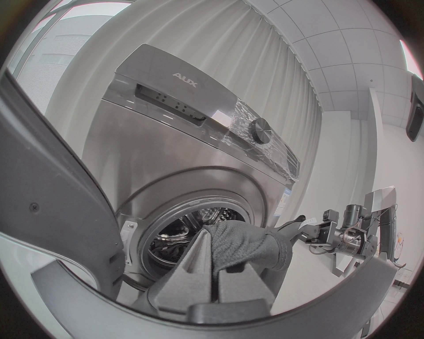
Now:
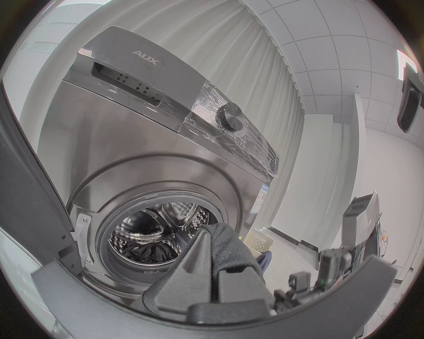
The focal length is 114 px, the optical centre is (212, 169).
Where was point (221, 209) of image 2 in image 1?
[249, 213]
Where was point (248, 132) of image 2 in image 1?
[274, 142]
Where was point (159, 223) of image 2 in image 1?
[185, 225]
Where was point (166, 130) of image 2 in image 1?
[208, 147]
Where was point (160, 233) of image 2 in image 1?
[185, 234]
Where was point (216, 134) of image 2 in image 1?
[248, 147]
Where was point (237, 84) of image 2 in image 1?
[254, 87]
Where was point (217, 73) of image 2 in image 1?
[234, 78]
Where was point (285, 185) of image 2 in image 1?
[304, 186]
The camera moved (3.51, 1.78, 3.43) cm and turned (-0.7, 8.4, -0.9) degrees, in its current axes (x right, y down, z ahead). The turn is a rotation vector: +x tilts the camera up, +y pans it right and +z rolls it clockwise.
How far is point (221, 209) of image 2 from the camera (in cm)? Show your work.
Same point in image 1: (249, 213)
Lens distortion: small
With the camera's turn undone = (249, 213) rotated by (0.7, -8.4, 0.9) degrees = (230, 210)
Parallax in x = 230 - 221 = 9 px, too small to triangulate
Estimated depth ≈ 28.7 cm
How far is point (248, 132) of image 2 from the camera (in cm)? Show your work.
Same point in image 1: (274, 142)
Lens distortion: too large to triangulate
Estimated depth ≈ 26.7 cm
